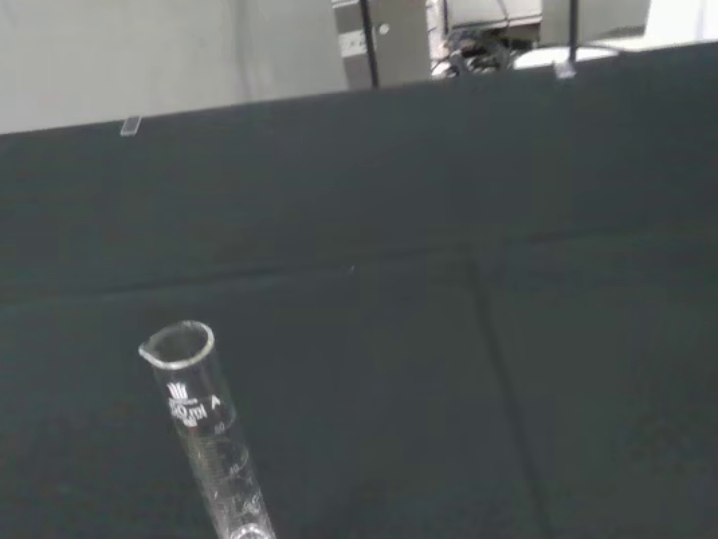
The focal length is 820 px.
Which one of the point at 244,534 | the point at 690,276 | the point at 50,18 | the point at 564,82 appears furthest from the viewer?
the point at 50,18

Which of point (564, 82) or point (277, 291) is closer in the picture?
point (277, 291)

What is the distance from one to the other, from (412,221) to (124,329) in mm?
260

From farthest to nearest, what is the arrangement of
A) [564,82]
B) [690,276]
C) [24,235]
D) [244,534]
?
[564,82] → [24,235] → [690,276] → [244,534]

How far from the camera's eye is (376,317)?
0.625 metres

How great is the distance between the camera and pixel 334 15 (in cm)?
186.3

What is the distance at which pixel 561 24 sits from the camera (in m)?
2.045

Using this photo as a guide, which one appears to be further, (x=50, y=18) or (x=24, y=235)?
(x=50, y=18)

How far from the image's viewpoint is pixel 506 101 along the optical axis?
34.81 inches

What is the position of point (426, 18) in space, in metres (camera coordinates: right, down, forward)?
(0.172, -0.645, 2.124)

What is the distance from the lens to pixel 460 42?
2.573m

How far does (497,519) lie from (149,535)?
0.674ft

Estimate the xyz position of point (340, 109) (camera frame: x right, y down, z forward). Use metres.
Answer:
(-0.021, -0.179, 0.916)

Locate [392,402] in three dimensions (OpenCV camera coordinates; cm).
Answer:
(2.3, 9.1, 55.3)

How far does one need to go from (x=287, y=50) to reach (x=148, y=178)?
3.573ft

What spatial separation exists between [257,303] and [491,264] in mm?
192

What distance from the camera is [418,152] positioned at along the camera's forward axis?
0.822 metres

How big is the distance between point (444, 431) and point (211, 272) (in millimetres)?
268

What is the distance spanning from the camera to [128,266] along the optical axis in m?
0.718

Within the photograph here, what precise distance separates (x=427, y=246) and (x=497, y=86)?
302 mm

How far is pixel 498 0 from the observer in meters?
2.496

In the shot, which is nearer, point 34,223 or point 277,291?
point 277,291

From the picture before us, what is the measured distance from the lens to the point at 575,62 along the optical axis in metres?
0.938
